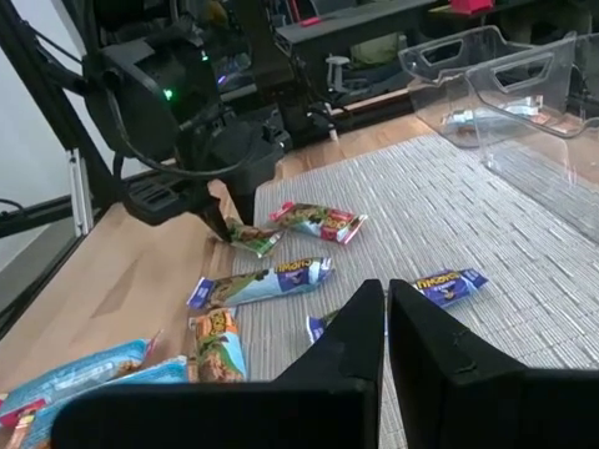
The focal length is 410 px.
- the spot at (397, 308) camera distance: 3.3 inches
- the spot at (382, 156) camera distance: 22.8 inches
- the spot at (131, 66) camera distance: 12.5 inches
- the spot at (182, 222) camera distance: 23.6 inches
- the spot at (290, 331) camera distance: 13.1 inches
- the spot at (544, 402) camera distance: 1.3 inches
